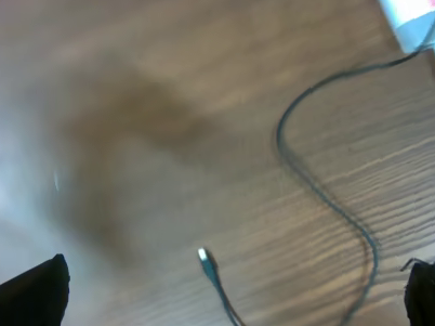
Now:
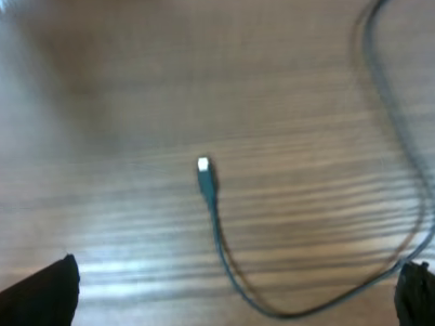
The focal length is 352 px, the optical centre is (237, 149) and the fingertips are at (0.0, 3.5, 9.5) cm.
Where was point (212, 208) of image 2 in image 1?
[217, 285]
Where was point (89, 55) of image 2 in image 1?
[111, 203]
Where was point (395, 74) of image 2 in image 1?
[308, 160]
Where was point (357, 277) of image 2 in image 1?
[339, 312]
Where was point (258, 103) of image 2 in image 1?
[227, 203]
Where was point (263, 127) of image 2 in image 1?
[235, 217]
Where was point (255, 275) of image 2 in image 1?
out of view
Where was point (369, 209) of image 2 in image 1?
[327, 255]
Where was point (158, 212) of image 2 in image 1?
[179, 297]
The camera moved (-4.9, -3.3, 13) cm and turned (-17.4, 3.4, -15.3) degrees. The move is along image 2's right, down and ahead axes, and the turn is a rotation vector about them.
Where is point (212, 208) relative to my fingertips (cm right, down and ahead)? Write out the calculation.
Match in image 1: (217, 285)
Lens distortion: small
Corrected for the turn = (217, 285) rotated by (17.4, -3.4, 15.3) degrees = (178, 162)
Disparity in y = 162 - 208 = -46 px
Pixels from centre = 162 - 149 = 13 px
Depth = (focal length · move down - pixels from centre · move ahead) / disparity = (352 · (-3.3) - 13 · 13) / (-46) = (-1161.6 - 169) / (-46) = -1330.6 / (-46) = 28.9 cm
Right of the camera = (x - centre x) · depth / focal length = (212 - 237) · 28.9 / 352 = -2.1 cm
Down from the camera = (y - centre y) · depth / focal length = (208 - 149) · 28.9 / 352 = 4.8 cm
Offset = (right, down, depth) - fingertips = (-2.1, 4.8, 28.9) - (0.0, 3.5, 9.5) = (-2.1, 1.3, 19.4) cm
Between the fingers? no
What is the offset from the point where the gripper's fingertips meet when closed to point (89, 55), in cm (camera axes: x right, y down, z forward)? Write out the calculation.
Match in image 1: (111, 203)
Lens distortion: small
Corrected for the turn = (111, 203) rotated by (17.4, -3.4, 15.3) degrees = (89, 57)
Disparity in y = 57 - 55 = 2 px, too small to triangulate
Depth ≈ 26.1 cm
Right of the camera = (x - centre x) · depth / focal length = (89 - 237) · 26.1 / 352 = -11.0 cm
Down from the camera = (y - centre y) · depth / focal length = (55 - 149) · 26.1 / 352 = -7.0 cm
Offset = (right, down, depth) - fingertips = (-11.0, -7.0, 26.1) - (0.0, 3.5, 9.5) = (-11.0, -10.5, 16.6) cm
Between the fingers? no
